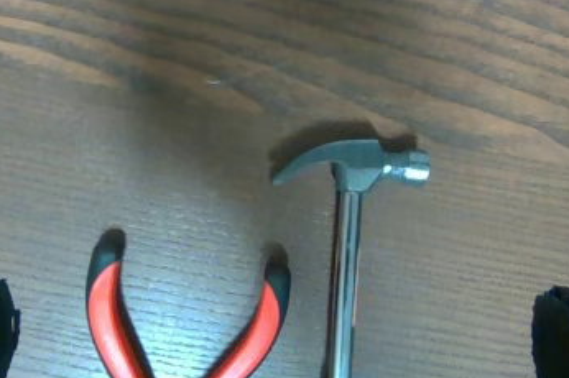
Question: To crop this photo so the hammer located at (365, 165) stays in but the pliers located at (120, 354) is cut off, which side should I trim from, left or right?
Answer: left

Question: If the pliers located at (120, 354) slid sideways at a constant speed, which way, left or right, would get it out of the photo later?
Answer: right

